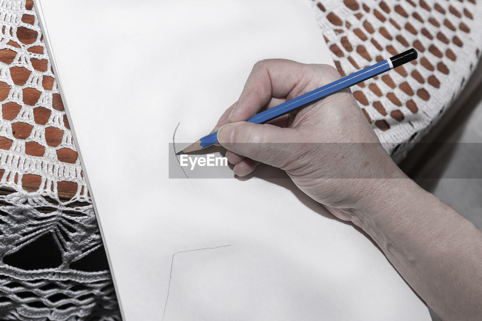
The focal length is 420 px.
Relative to the camera, the blue pencil near 314,96 sits at a depth of 275mm.
Of point 331,264 and point 272,22, the more distant from the viewpoint is point 272,22.
Measured from the camera, point 28,164 is 260mm away.
Point 342,267 sits 287mm from the camera.
